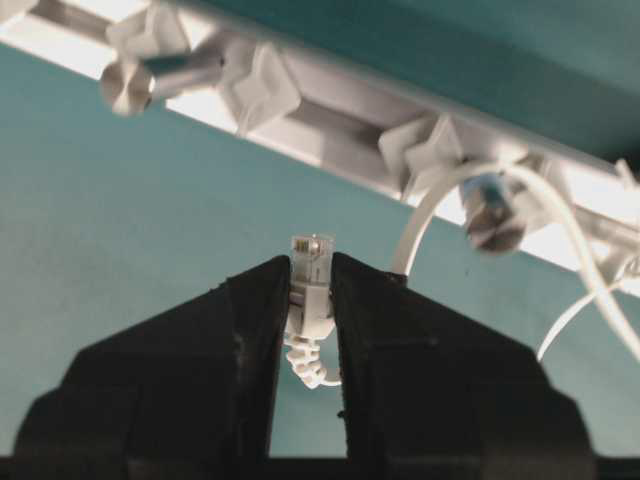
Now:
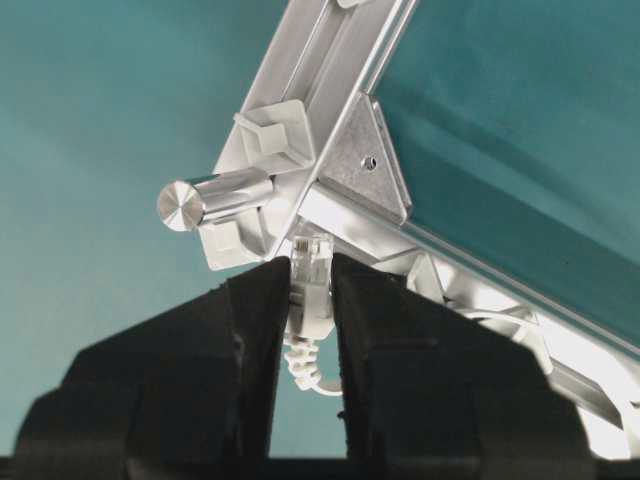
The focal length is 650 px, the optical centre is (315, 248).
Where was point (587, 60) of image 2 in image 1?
out of view
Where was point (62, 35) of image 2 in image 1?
out of view
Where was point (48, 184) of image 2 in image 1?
out of view
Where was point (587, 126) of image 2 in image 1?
out of view
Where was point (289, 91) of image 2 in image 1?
out of view
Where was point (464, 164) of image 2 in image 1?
out of view
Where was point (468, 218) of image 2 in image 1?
out of view
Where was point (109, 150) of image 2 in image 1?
out of view
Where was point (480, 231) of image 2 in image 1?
out of view
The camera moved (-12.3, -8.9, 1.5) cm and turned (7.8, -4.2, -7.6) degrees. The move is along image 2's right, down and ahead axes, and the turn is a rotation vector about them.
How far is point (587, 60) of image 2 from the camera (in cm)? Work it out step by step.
Match in image 1: out of view, so can't triangulate
Depth by eye ≈ 19.7 cm
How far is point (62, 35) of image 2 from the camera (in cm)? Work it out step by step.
Match in image 1: out of view, so can't triangulate
Depth by eye ≈ 24.4 cm
